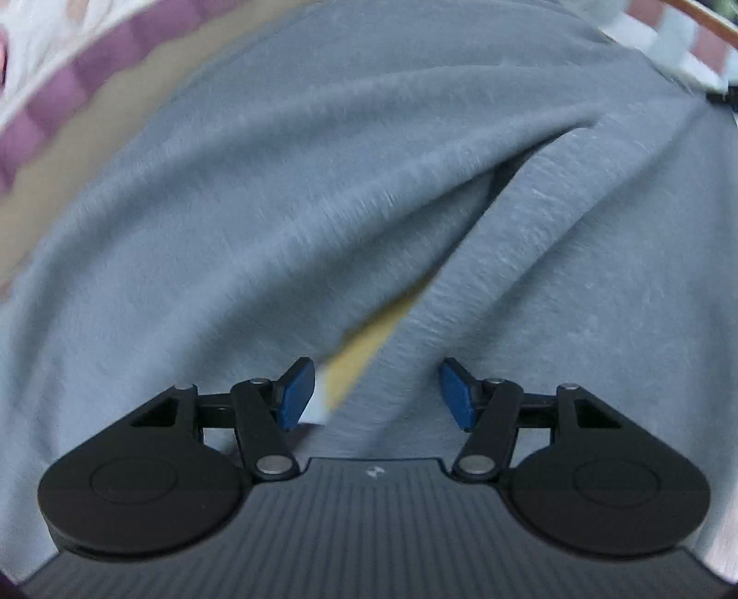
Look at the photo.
Prompt: What's the z-distance of the spot at pixel [294, 9] from the camera? Tell me briefly.
Response: About 257 millimeters.

Prompt: What's the z-distance of the spot at pixel [358, 523] from the camera? Tell me briefly.
Response: 47 millimeters, roughly.

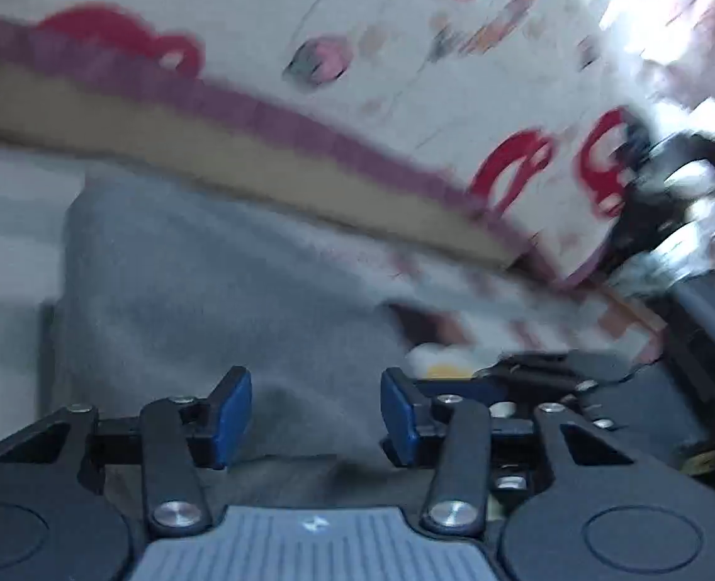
Prompt: What's the z-distance of the spot at pixel [285, 40] from the camera? Tell me briefly.
Response: About 478 millimeters.

Prompt: What's the z-distance of the spot at pixel [63, 218] from the camera? Tell me briefly.
Response: 364 millimeters, roughly.

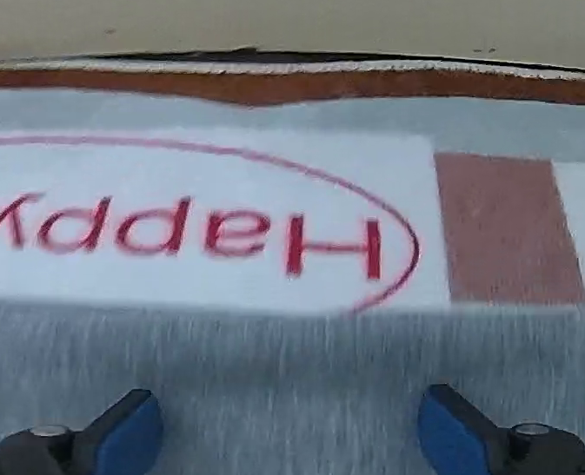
Prompt: What's the z-distance of the spot at pixel [229, 45] from the camera? Tell me briefly.
Response: About 269 millimeters.

Prompt: What's the z-distance of the spot at pixel [368, 256] from the camera? Tell me briefly.
Response: 202 millimeters, roughly.

